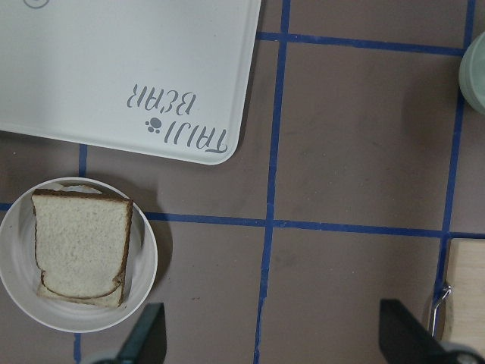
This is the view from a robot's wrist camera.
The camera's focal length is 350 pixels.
The bread located at <81, 227> — depth (mm)? Digits only. -> 414
Identify whether the bread located at <81, 227> is left or right of the gripper in the image. -> left
